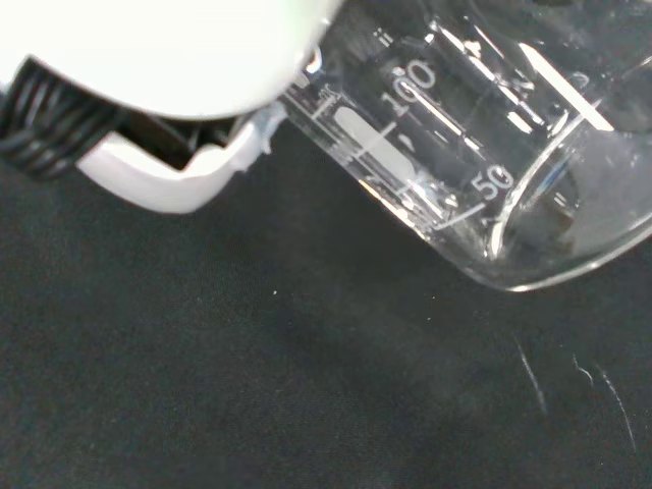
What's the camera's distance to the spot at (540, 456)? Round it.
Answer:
Looks like 23 centimeters.
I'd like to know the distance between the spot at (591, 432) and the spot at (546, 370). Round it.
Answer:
roughly 3 centimeters
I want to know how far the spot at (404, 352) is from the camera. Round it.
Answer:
The camera is 23 centimeters from the spot at (404, 352).
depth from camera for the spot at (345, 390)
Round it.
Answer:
The depth is 22 centimeters.
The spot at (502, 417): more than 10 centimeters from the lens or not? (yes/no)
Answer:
Yes.
